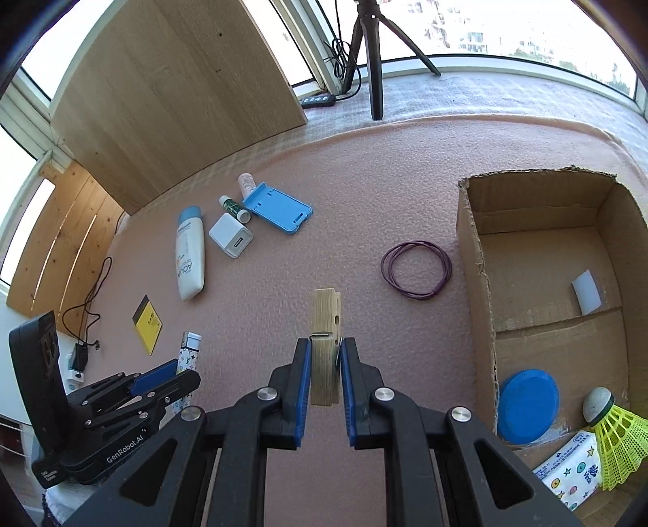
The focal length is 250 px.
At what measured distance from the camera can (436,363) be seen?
0.153 meters

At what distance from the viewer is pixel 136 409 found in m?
0.116

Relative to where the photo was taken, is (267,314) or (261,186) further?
(261,186)

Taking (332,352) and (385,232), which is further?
(385,232)

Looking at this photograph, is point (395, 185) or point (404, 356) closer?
point (404, 356)

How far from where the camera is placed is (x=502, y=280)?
0.489 feet

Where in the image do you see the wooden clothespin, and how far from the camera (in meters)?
(325,344), 0.118 meters

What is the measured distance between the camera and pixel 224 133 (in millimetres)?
351

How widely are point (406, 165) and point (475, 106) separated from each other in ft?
0.564

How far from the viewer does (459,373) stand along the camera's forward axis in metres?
0.144

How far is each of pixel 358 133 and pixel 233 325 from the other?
26.8 centimetres

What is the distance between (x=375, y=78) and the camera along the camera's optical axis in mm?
240

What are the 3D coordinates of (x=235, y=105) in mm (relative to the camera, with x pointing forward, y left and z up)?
(305, 141, 278)

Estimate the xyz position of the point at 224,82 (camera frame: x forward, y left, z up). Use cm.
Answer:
(26.7, 15.3, 30.3)

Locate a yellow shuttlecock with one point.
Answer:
(615, 429)

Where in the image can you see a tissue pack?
(567,474)

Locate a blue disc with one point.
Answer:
[526,409]

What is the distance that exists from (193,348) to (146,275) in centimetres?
25.6

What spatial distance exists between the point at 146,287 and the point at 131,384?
22.4 cm

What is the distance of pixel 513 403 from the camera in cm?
10.6

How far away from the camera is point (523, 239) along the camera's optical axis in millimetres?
151
